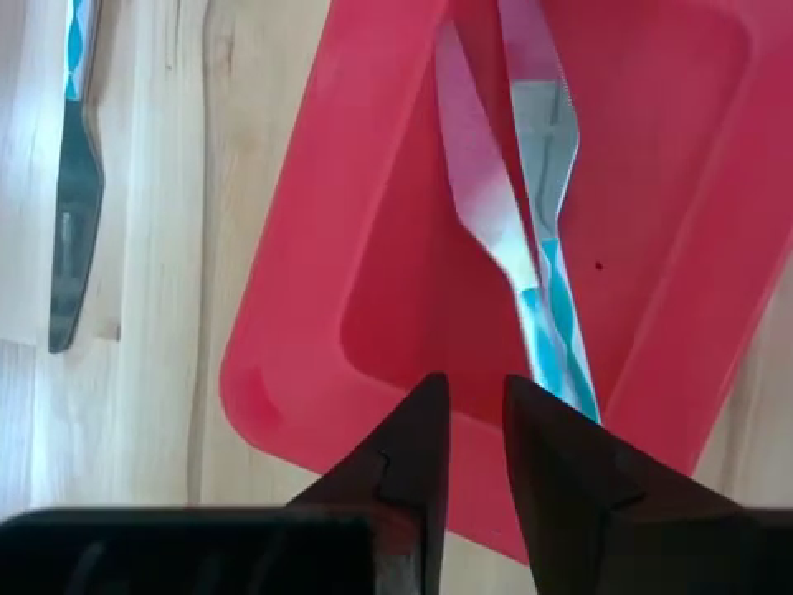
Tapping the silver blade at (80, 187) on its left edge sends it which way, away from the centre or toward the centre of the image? Toward the centre
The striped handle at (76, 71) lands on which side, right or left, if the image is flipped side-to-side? Right
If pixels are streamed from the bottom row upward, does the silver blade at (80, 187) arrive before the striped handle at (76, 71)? Yes
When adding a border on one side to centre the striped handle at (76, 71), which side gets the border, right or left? Left
